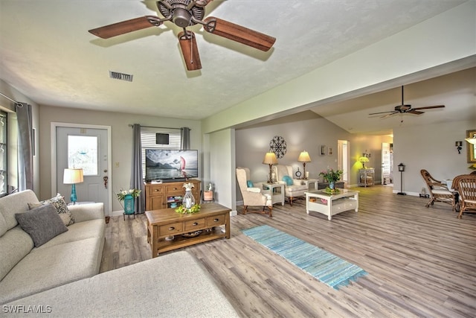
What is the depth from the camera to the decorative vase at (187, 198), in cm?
315.8
